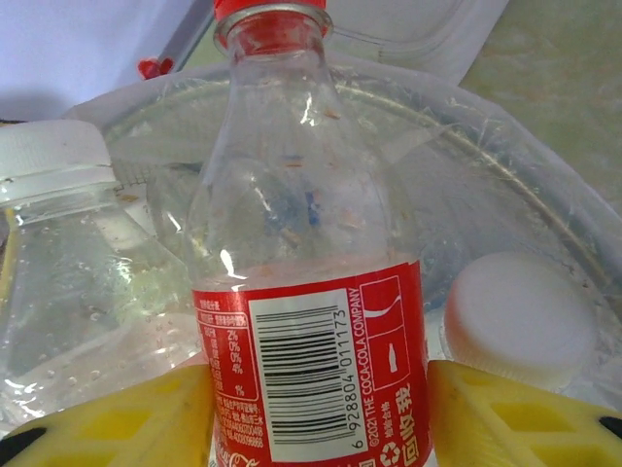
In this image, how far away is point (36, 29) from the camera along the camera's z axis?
48.8 centimetres

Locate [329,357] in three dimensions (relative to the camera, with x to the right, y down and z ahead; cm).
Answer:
(0.3, 2.6, 7.8)

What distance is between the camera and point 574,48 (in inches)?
13.51

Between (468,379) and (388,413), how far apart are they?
0.018m

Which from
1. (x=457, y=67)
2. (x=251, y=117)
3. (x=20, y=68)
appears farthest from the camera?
(x=20, y=68)

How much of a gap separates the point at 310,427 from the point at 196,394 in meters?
0.024

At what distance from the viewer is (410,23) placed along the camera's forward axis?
317 millimetres

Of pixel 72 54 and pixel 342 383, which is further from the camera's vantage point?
pixel 72 54

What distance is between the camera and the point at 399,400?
0.083 m

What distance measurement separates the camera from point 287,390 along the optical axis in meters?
0.078

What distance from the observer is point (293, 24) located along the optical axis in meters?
0.101

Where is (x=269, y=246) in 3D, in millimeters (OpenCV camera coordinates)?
(-10, 3, 87)

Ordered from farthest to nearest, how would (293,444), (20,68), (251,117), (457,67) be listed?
1. (20,68)
2. (457,67)
3. (251,117)
4. (293,444)

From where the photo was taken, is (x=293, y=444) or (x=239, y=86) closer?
(x=293, y=444)

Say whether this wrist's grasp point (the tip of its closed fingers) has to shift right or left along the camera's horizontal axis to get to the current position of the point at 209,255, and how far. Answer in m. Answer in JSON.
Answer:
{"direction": "left", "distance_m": 0.028}

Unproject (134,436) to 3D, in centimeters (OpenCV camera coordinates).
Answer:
(-2.9, 3.3, 6.1)

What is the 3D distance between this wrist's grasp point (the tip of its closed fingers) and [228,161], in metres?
0.061

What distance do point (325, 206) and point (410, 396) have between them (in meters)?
0.047

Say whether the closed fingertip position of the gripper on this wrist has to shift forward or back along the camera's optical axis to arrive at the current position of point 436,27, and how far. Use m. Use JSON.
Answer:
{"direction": "forward", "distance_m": 0.214}

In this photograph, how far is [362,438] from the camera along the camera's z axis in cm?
7.9

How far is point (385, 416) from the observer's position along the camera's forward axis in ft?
0.265

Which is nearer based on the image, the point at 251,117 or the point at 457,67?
the point at 251,117

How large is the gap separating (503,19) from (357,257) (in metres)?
0.406

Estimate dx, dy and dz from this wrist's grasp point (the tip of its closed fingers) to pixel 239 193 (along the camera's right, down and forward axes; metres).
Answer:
(-0.020, -0.047, 0.002)

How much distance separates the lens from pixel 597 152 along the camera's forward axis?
321 millimetres

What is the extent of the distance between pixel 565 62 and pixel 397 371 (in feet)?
1.266

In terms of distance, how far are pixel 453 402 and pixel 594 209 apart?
12.45 inches
